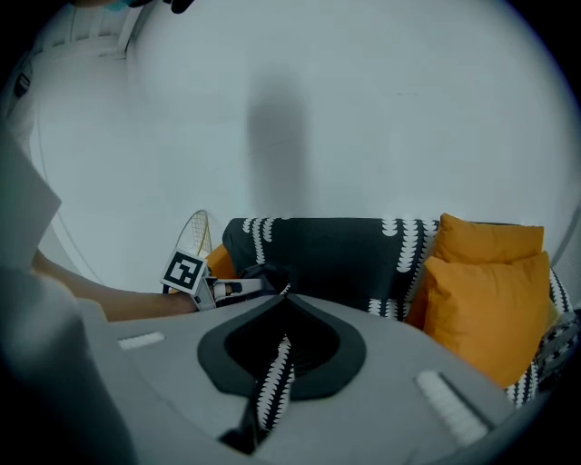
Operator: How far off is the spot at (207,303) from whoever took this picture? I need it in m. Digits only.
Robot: 0.184
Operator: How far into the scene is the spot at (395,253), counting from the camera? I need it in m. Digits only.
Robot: 0.366
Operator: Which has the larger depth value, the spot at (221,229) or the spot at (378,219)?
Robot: spot at (221,229)
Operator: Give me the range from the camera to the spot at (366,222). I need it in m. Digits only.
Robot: 0.413
